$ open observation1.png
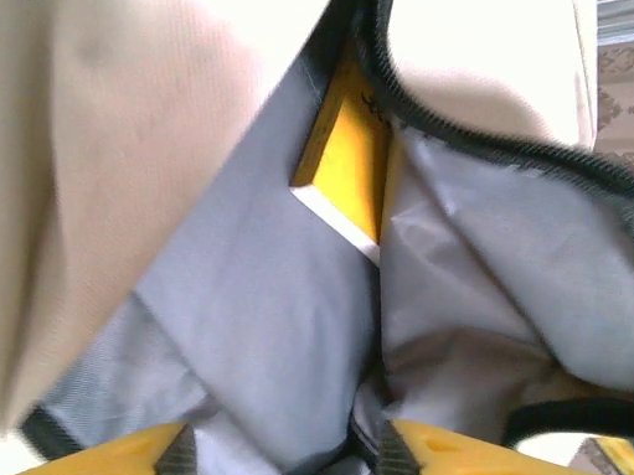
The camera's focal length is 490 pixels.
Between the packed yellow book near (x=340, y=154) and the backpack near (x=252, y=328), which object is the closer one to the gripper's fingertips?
The backpack.
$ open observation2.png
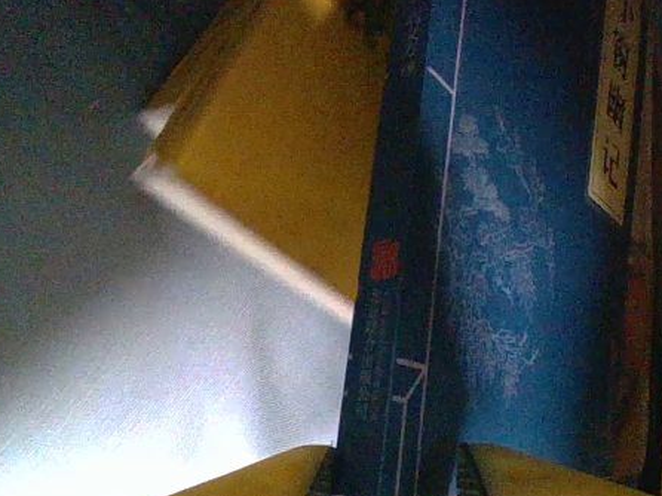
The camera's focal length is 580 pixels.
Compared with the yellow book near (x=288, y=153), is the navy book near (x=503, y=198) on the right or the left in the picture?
Right.
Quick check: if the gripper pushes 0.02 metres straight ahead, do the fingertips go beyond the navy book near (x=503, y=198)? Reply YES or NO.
NO.
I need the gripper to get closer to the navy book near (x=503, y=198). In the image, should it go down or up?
Up.
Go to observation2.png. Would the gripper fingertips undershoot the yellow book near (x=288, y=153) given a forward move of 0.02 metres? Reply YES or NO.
YES.
